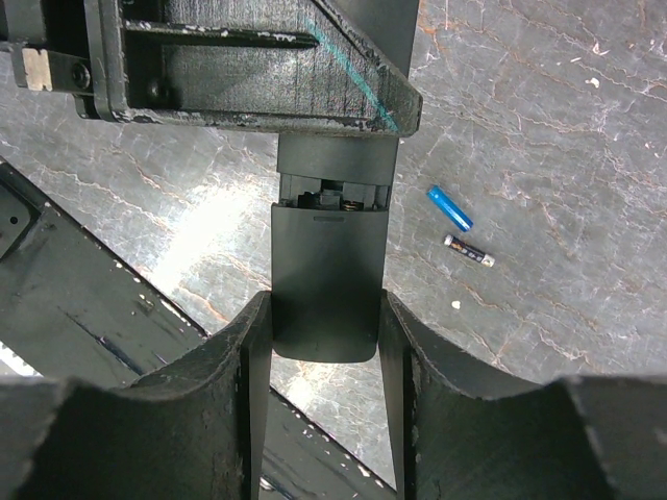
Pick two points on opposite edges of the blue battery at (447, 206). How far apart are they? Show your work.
True span: about 4.2 cm
Opposite edges: (431, 190), (470, 229)
Span in pixels = sqrt((470 - 431)^2 + (229 - 190)^2) = 55 px
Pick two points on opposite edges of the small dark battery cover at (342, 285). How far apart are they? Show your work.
True span: about 3.7 cm
Opposite edges: (273, 282), (380, 288)
Span in pixels = sqrt((380 - 273)^2 + (288 - 282)^2) = 107 px
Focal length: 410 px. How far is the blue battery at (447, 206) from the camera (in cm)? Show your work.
Distance = focal length * true span / span in pixels = 410 * 4.2 / 55 = 31.3 cm
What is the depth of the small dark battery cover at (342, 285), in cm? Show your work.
Distance = focal length * true span / span in pixels = 410 * 3.7 / 107 = 14.2 cm
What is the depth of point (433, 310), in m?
0.33
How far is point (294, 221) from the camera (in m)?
0.13
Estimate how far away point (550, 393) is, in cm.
3.9
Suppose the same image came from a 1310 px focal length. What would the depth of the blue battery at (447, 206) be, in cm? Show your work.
Distance = focal length * true span / span in pixels = 1310 * 4.2 / 55 = 100.0 cm
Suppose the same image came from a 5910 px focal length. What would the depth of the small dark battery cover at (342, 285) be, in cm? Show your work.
Distance = focal length * true span / span in pixels = 5910 * 3.7 / 107 = 204.4 cm
